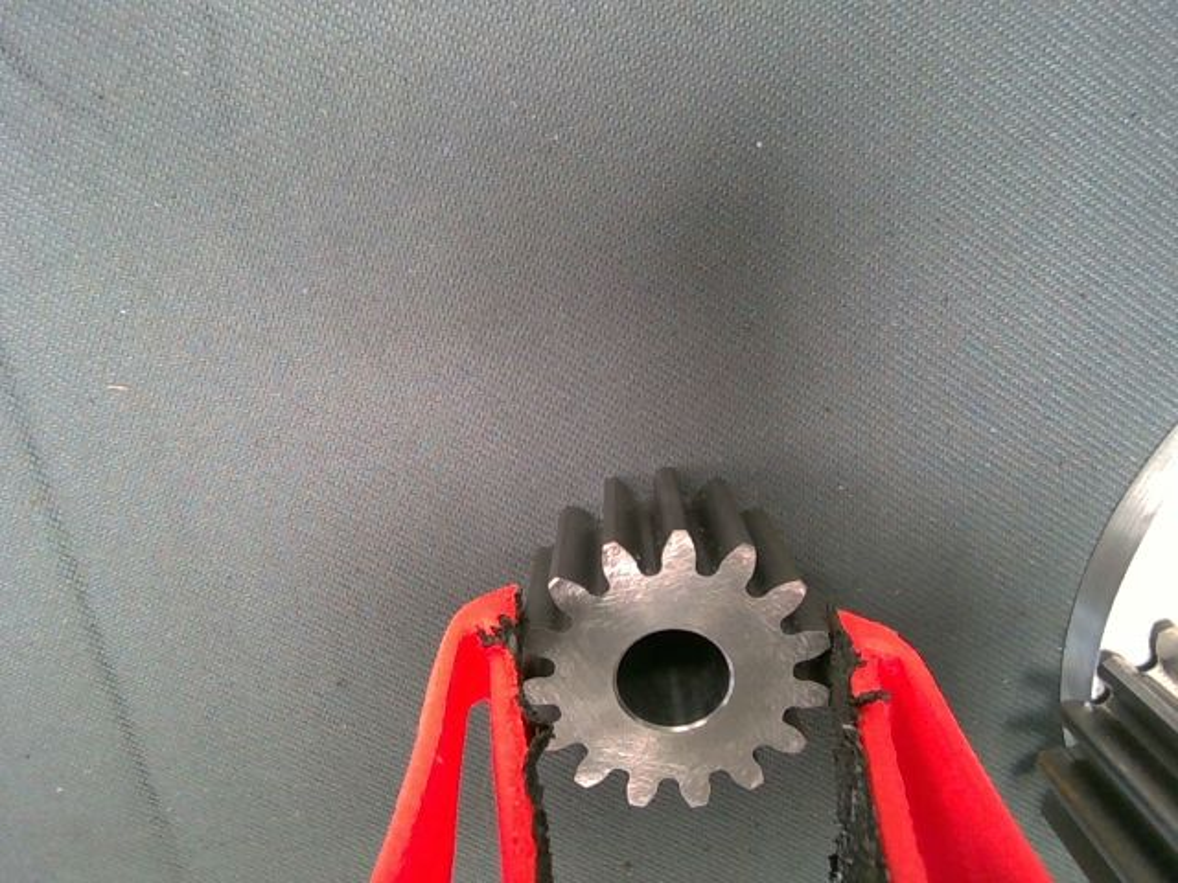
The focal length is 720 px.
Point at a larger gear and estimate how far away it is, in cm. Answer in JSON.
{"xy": [672, 657], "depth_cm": 9.6}
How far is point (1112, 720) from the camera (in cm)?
11.4
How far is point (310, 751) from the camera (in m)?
0.128
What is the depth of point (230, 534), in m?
0.116
